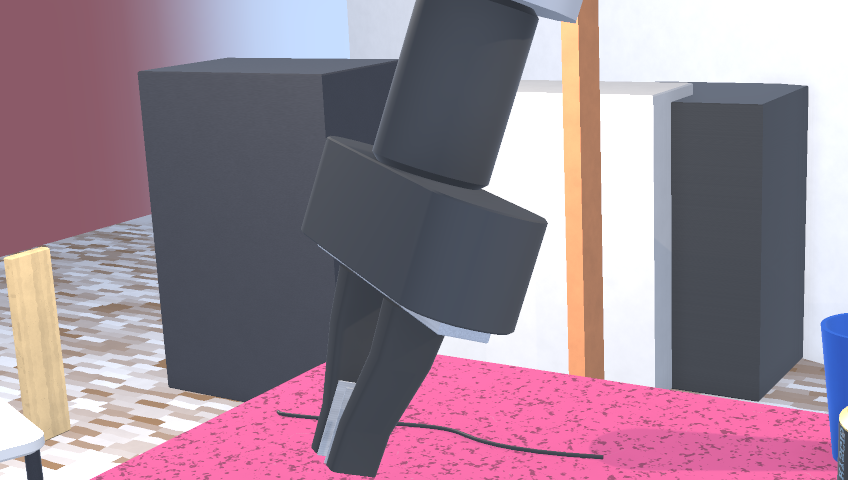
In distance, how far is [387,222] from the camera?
0.504 m

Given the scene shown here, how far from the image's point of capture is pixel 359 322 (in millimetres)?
558

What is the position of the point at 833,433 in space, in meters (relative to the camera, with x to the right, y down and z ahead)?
(0.277, 0.131, 0.860)

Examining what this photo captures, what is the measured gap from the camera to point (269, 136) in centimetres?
345.3

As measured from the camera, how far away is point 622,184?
3.471m

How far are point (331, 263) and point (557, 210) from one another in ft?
2.178

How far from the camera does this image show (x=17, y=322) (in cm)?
338.9

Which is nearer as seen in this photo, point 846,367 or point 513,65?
point 513,65

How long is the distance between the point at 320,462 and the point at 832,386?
1.166 feet

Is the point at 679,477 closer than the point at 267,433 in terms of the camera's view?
Yes

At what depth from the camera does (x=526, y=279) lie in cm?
48.2

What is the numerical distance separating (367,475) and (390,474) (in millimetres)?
340

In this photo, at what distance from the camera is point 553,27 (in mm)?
4532

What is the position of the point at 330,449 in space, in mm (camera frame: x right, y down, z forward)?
(-40, 89, 543)

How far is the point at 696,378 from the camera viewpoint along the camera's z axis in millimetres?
3617

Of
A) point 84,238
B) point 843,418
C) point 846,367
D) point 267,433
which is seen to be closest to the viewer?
point 843,418

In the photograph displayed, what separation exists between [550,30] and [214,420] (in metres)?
3.713

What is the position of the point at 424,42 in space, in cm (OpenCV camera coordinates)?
(0.0, -7.9, 51.0)

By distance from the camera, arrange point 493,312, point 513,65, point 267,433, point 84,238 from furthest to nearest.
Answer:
point 84,238 → point 267,433 → point 513,65 → point 493,312

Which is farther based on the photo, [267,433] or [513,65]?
[267,433]

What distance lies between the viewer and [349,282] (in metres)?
0.553

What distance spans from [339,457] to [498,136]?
150 millimetres

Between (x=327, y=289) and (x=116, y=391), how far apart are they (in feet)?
2.808
